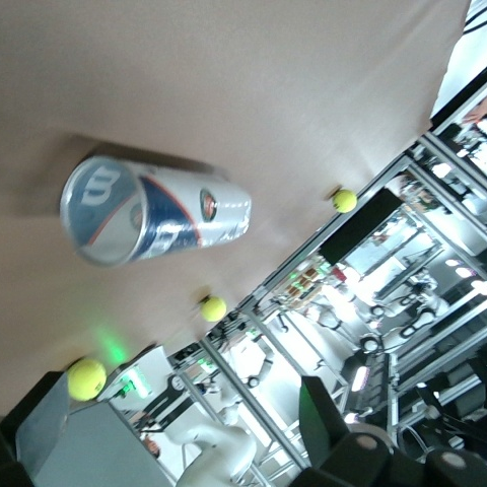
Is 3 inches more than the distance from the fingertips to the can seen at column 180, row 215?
No
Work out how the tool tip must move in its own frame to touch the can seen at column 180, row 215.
0.5 inches left / 2.9 inches up / 6.1 inches forward
